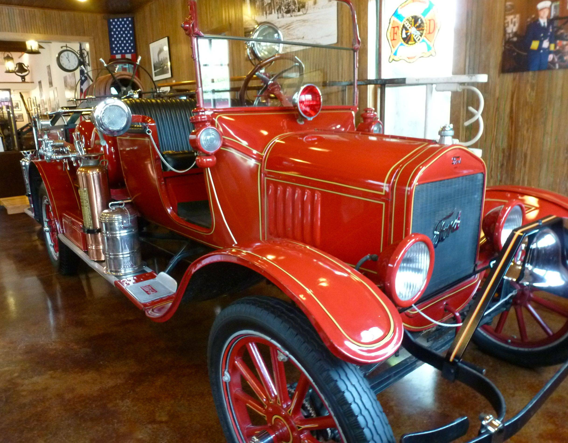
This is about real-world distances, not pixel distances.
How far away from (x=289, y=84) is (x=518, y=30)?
6.94 ft

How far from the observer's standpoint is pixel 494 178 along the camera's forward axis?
12.1ft

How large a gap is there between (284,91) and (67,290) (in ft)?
7.78

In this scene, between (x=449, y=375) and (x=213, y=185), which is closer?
(x=449, y=375)

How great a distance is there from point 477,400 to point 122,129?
2255 millimetres

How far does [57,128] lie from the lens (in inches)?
166

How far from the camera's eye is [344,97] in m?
2.66

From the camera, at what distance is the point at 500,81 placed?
3.52 meters

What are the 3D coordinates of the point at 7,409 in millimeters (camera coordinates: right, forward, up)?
(-1304, 2066, -886)

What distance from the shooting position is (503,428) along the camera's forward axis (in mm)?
1209

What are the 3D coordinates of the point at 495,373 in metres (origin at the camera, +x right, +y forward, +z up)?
(1.09, 2.26, -0.78)

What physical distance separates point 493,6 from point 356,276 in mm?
3097

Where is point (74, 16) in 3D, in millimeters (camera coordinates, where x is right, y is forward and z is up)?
(-4079, 8539, 3982)

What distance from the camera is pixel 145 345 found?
259 cm

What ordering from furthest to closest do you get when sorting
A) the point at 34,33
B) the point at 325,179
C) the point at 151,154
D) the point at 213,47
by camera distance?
the point at 34,33
the point at 151,154
the point at 213,47
the point at 325,179

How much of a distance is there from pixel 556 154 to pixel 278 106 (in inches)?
91.6

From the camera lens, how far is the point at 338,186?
171cm

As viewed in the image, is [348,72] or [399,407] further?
[348,72]

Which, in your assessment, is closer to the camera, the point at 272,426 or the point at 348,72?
the point at 272,426

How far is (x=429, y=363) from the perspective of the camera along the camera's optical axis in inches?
56.7

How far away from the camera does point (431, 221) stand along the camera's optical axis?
1.64m

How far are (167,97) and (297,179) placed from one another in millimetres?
2334

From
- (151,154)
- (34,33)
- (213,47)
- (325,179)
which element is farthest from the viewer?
(34,33)
